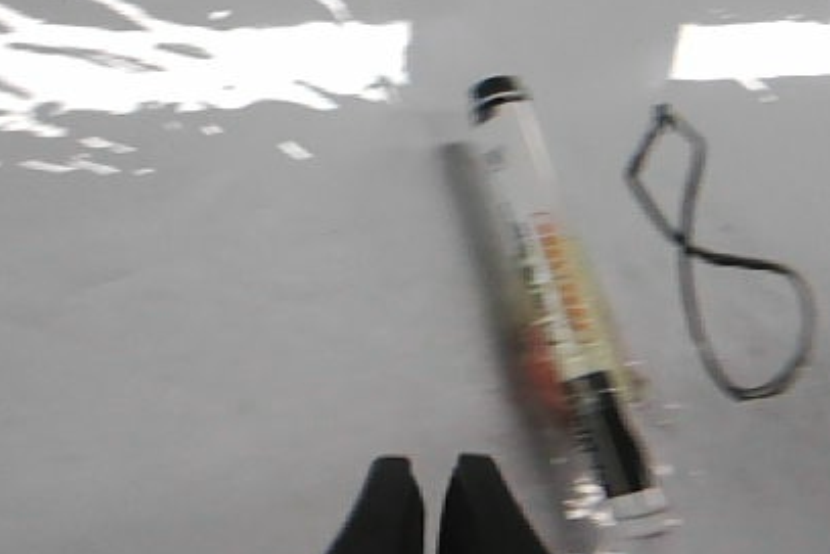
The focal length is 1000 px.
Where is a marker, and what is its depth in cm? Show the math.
Position in the image: (583, 381)
Edge pixels: (472, 93), (642, 533)
Size in pixels = sqrt((642 - 472)^2 + (533 - 93)^2) = 472 px
True size: about 11.6 cm
Depth = focal length * true size / size in pixels = 1000 * 11.6 / 472 = 24.6 cm
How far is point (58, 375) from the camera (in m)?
0.20
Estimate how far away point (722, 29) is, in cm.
34.5
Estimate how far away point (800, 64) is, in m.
0.36
